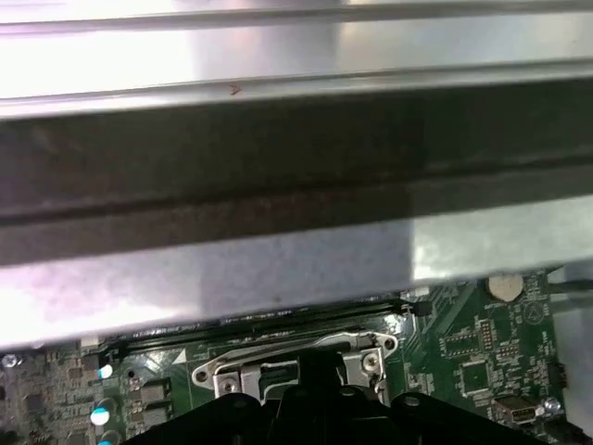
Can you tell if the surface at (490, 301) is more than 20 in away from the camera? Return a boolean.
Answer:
False
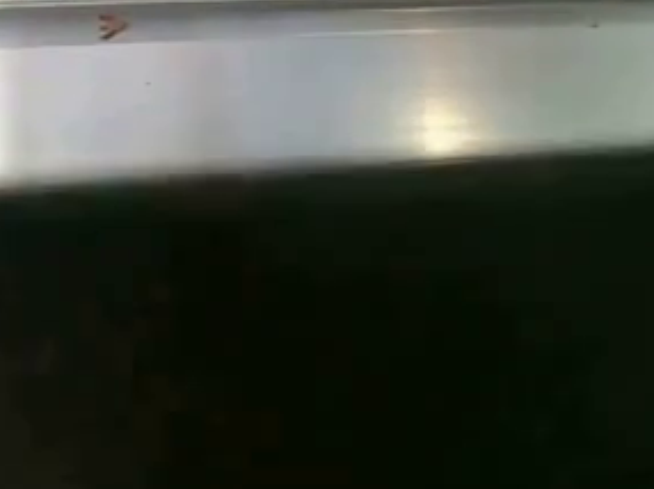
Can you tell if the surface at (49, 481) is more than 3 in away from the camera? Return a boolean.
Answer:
True
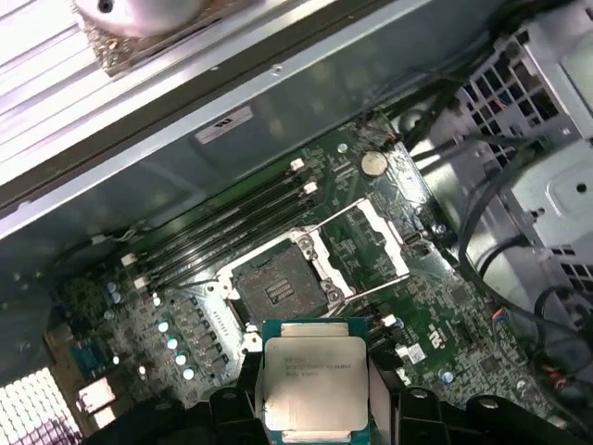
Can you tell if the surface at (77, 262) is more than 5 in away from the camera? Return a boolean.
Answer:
True
